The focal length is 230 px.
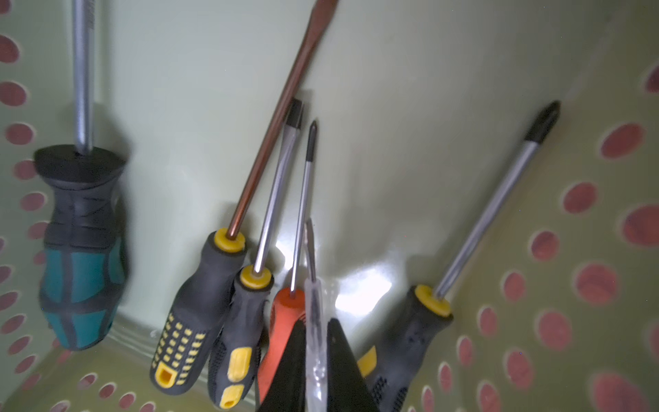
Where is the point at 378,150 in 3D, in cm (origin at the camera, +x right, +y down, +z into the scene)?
(2.3, -1.8, 9.0)

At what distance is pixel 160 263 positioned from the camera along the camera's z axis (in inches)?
5.27

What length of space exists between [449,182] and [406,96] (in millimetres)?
34

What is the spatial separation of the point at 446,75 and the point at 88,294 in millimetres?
182

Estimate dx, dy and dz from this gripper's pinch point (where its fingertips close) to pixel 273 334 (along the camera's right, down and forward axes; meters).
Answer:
(-0.020, 0.009, 0.015)

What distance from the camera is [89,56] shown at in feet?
0.309

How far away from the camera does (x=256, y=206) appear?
10.9 cm

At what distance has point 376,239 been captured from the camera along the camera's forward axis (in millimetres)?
102

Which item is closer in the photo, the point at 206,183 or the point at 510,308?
the point at 510,308

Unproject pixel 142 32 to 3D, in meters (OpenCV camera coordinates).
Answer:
(-0.071, -0.064, 0.094)

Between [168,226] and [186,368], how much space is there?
68 millimetres

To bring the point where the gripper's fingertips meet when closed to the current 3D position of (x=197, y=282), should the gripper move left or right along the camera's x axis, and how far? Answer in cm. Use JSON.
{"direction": "left", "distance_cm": 5.3}

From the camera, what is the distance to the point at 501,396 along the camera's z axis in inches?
2.67

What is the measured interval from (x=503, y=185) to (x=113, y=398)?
24.3 cm

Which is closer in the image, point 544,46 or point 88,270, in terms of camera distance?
point 544,46

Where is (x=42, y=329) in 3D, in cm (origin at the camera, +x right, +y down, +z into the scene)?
(-15.6, 6.9, 13.1)

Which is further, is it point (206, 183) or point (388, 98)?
point (206, 183)

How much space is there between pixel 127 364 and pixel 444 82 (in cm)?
24.6

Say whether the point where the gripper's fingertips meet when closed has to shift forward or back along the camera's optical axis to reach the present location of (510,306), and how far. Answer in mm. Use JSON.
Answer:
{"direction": "back", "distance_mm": 21}

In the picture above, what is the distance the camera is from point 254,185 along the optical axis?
9.9 cm

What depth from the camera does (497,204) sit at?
0.084m

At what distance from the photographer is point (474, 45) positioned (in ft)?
0.238

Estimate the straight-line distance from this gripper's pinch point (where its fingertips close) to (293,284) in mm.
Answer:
24

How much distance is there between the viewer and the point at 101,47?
100mm

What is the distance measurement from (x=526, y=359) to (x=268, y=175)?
0.103 m
